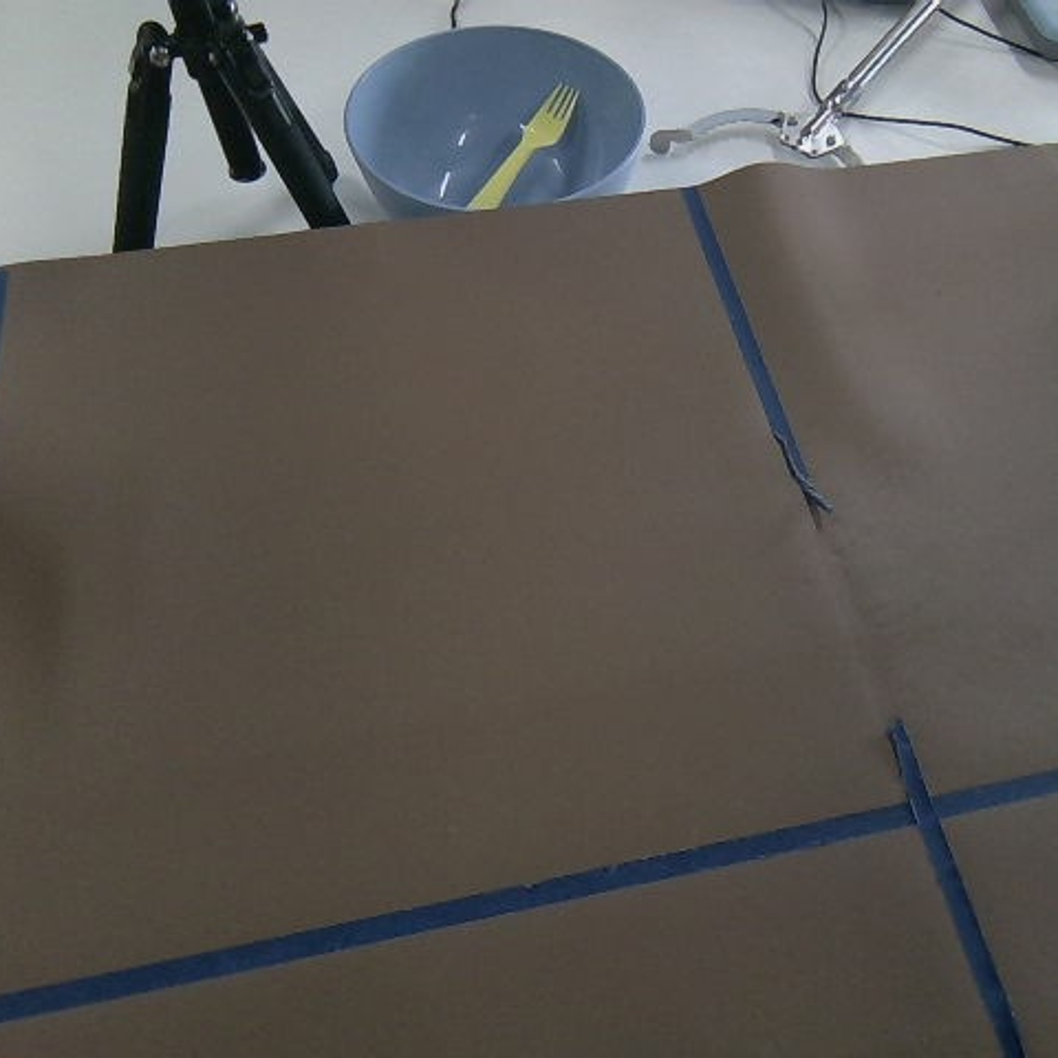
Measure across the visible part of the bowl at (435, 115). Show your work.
Physical size ~ 19.3 cm
Edges: (347, 131), (641, 101)
Apparent size = sqrt((641 - 347)**2 + (131 - 101)**2) = 296 px
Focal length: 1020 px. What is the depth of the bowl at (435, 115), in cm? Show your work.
Distance from the camera = focal length * physical size / apparent size = 1020 * 19.3 / 296 = 66.5 cm
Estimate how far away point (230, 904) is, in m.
0.397
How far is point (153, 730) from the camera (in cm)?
43.2
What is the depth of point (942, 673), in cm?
46.2
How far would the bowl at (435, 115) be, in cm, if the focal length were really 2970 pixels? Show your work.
Distance from the camera = focal length * physical size / apparent size = 2970 * 19.3 / 296 = 193.7 cm
